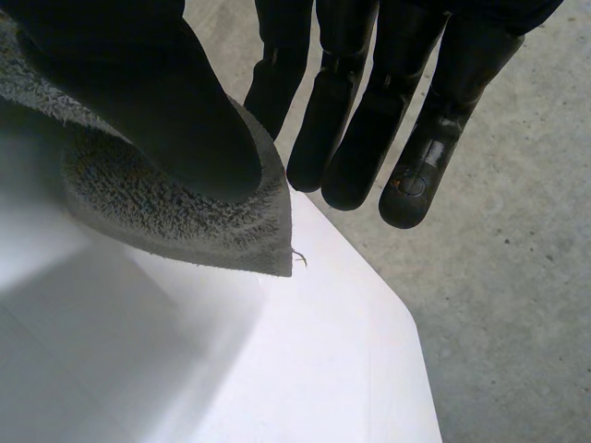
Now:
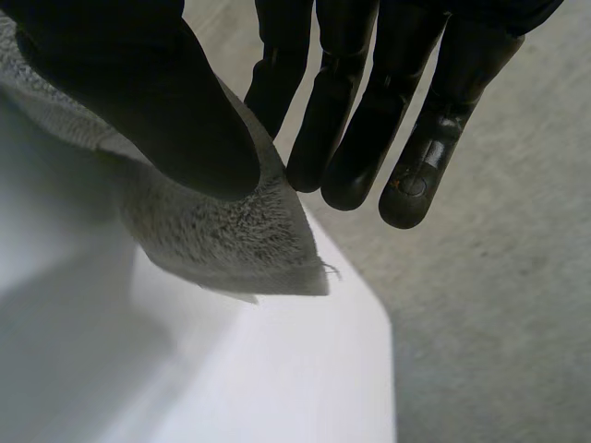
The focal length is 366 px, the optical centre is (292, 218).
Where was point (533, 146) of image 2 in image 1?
[549, 124]
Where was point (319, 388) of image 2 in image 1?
[360, 388]
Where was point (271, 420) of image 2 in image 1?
[318, 425]
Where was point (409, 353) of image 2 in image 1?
[435, 351]
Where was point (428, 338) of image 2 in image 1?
[454, 334]
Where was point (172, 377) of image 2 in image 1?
[207, 379]
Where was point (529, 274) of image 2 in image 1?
[556, 258]
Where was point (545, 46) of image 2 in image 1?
[554, 20]
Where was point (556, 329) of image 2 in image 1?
[589, 315]
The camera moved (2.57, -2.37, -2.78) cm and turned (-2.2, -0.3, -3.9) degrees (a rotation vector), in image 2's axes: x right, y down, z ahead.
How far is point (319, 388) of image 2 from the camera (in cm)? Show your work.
In image 1: (360, 388)
Lens distortion: small
Without the rotation = (360, 388) rotated by (2.2, 0.3, 3.9) degrees = (350, 376)
Shift in x = 350 - 319 = 31 px
Pixels from centre = 350 - 292 = 58 px
Depth = (focal length * move right - pixels from centre * move ahead) / shift = (366 * 2.57 - 58 * (-2.78)) / 31 = (940.62 - (-161.24)) / 31 = 1101.86 / 31 = 35.5 cm
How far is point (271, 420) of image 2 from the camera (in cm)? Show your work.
In image 1: (318, 425)
Lens distortion: small
Without the rotation = (318, 425) rotated by (2.2, 0.3, 3.9) degrees = (306, 408)
Shift in x = 306 - 271 = 35 px
Pixels from centre = 306 - 292 = 14 px
Depth = (focal length * move right - pixels from centre * move ahead) / shift = (366 * 2.57 - 14 * (-2.78)) / 35 = (940.62 - (-38.92)) / 35 = 979.54 / 35 = 28.0 cm
